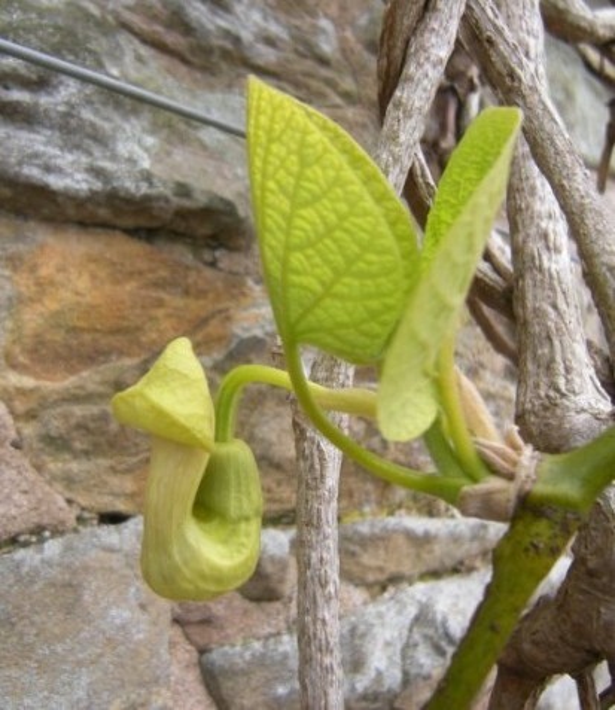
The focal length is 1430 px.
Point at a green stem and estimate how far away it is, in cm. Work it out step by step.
Position in the image: (505, 600)
Opposite edges: (445, 709), (553, 509)
Size in pixels = √((553 - 445)² + (709 - 509)²) = 227 px
Real size ≈ 2.9 cm
Depth = focal length · real size / size in pixels = 1430 · 2.9 / 227 = 18.3 cm
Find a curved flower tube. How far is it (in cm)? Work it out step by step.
Position in the image: (192, 484)
Opposite edges: (169, 344), (213, 594)
Size in pixels = √((213 - 169)² + (594 - 344)²) = 254 px
Real size ≈ 3.5 cm
Depth = focal length · real size / size in pixels = 1430 · 3.5 / 254 = 19.7 cm
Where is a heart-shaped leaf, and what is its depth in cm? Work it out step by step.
Position in the image: (444, 270)
Opposite edges: (390, 439), (498, 109)
Size in pixels = √((498 - 390)² + (439 - 109)²) = 347 px
Real size ≈ 4.0 cm
Depth = focal length · real size / size in pixels = 1430 · 4.0 / 347 = 16.5 cm
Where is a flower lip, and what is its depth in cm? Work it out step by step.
Position in the image: (170, 399)
Opposite edges: (158, 357), (186, 445)
Size in pixels = √((186 - 158)² + (445 - 357)²) = 92 px
Real size ≈ 1.2 cm
Depth = focal length · real size / size in pixels = 1430 · 1.2 / 92 = 18.7 cm
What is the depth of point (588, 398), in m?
0.241
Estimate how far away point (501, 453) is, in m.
0.184
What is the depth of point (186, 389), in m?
0.191
